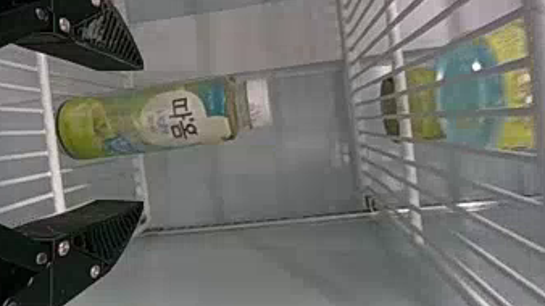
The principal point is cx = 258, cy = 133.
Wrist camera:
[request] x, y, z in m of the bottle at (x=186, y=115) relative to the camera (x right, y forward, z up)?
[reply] (-0.058, 0.279, 0.015)
